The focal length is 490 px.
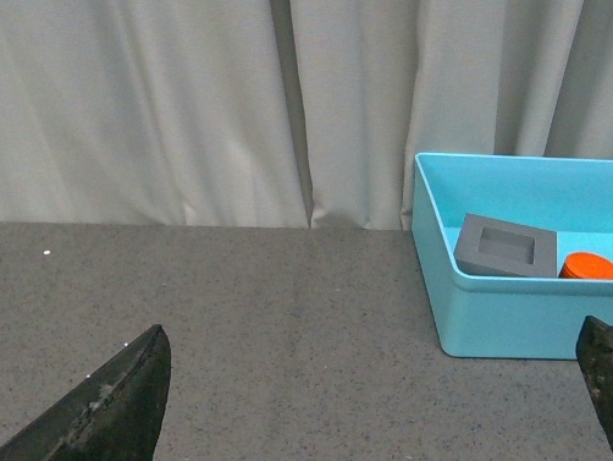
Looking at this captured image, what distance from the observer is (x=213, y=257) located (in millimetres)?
582

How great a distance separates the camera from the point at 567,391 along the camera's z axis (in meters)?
0.413

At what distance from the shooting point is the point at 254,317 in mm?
495

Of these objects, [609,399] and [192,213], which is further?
[192,213]

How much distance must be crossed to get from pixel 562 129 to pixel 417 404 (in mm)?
399

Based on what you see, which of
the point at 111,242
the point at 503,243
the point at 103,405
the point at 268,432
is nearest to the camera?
the point at 103,405

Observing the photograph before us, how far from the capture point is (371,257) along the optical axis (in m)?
0.584

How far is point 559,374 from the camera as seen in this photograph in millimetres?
430

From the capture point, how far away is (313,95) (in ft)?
1.704

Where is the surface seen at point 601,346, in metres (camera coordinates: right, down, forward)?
(0.056, 0.022, 0.090)

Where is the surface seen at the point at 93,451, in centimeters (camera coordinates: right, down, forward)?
(-3.1, 3.2, 7.0)

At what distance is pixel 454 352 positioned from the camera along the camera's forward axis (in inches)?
17.43

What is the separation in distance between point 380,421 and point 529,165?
1.231 ft

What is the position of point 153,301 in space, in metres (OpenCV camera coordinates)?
(-0.161, 0.075, 0.515)

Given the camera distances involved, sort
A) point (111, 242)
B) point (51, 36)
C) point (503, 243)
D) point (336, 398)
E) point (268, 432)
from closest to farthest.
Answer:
point (268, 432)
point (336, 398)
point (503, 243)
point (51, 36)
point (111, 242)

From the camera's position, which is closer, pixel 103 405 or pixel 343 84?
pixel 103 405

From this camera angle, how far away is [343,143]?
0.556 metres

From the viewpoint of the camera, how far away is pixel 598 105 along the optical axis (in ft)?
1.856

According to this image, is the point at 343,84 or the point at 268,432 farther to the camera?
the point at 343,84

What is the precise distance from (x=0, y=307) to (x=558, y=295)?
1.751 feet

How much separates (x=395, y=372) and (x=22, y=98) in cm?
50.2

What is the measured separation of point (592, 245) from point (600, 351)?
603 mm

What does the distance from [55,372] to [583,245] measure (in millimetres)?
611
